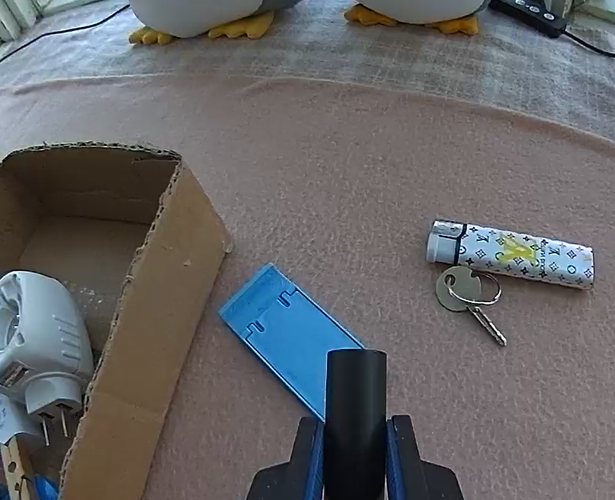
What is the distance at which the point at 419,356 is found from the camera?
0.19m

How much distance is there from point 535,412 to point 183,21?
389 millimetres

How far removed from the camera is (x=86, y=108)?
349mm

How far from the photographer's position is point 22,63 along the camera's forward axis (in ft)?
1.54

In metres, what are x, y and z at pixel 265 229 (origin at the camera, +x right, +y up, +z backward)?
(-0.022, 0.011, -0.237)

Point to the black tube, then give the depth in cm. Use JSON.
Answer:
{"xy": [354, 450], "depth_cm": 10.9}

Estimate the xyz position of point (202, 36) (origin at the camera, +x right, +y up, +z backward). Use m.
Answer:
(-0.097, 0.194, -0.369)

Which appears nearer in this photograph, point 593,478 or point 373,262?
point 593,478

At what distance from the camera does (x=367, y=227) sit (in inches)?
8.88

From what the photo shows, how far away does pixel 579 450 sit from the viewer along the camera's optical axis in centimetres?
15.0

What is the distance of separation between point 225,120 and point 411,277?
167 millimetres

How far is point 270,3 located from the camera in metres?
0.34

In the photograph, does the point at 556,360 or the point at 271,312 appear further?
the point at 271,312

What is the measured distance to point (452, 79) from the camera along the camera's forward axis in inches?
10.91

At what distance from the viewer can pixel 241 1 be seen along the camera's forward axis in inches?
12.99

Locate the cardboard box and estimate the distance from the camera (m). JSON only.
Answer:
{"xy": [111, 391], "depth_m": 0.148}

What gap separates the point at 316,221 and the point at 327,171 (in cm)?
3.4

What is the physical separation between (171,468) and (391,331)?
119 mm

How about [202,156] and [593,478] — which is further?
[202,156]
